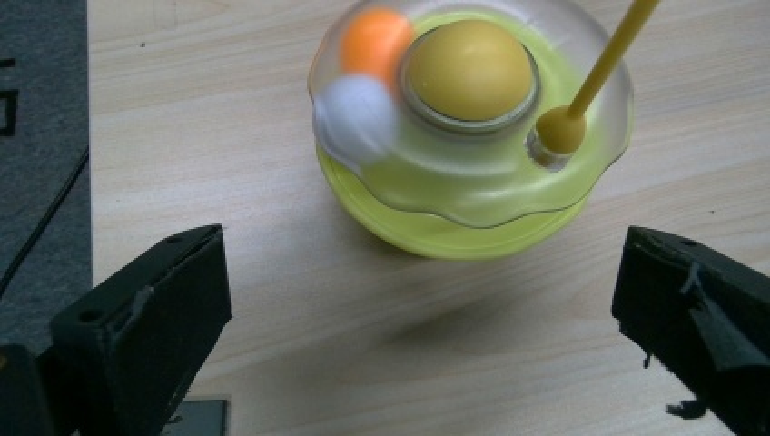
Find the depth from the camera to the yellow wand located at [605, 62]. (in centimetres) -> The camera is 7 centimetres from the yellow wand located at [605, 62].
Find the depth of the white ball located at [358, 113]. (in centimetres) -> The camera is 10 centimetres from the white ball located at [358, 113].
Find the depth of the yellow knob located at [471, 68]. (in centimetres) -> The camera is 9 centimetres from the yellow knob located at [471, 68].
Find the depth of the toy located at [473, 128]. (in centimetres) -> The camera is 9 centimetres from the toy located at [473, 128].
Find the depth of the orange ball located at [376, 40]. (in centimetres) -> The camera is 11 centimetres from the orange ball located at [376, 40].
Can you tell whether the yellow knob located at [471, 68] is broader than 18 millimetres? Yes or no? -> yes
